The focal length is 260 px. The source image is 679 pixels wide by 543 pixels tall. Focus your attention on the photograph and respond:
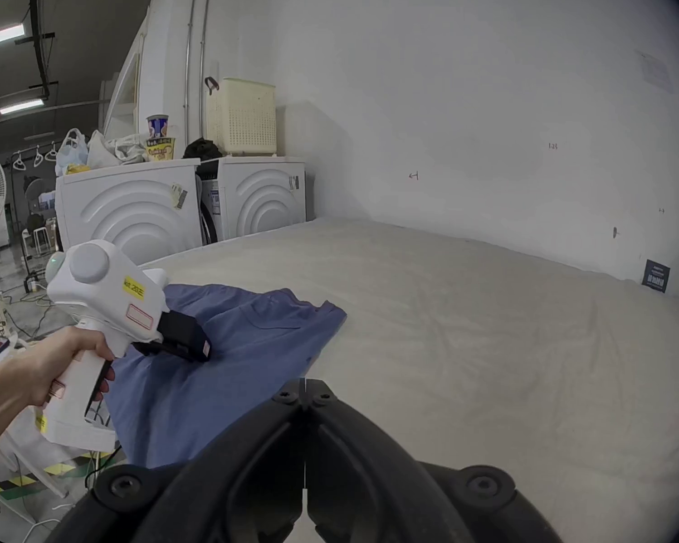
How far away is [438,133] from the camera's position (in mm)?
1018

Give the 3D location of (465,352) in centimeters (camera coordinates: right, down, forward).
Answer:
(18.6, 11.6, 34.1)

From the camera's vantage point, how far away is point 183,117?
1.41m

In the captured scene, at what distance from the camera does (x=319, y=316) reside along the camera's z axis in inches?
16.44

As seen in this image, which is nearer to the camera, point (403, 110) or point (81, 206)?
point (81, 206)

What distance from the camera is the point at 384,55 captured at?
39.82 inches

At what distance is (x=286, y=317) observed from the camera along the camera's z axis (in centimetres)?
40.0

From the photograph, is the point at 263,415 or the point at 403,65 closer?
the point at 263,415

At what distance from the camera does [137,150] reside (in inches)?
30.16

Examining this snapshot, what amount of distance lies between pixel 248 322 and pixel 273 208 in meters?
0.95

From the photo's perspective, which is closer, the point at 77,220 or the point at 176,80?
the point at 77,220

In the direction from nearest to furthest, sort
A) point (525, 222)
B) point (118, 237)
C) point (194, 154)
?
1. point (118, 237)
2. point (525, 222)
3. point (194, 154)

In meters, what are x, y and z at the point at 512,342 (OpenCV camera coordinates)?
(0.285, 0.114, 0.354)

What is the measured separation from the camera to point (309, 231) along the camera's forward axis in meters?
1.00

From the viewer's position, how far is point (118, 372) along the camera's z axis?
0.26 meters

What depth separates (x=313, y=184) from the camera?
60.20 inches

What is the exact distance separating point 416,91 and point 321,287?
107.9cm

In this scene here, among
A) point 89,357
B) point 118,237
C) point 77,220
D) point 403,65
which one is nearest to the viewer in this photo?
point 89,357

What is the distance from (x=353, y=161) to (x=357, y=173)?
0.238 ft

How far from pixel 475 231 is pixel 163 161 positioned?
4.270ft

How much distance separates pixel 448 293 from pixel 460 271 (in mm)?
162

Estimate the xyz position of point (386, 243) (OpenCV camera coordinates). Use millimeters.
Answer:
(162, -94, 870)

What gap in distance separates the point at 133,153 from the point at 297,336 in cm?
102.4
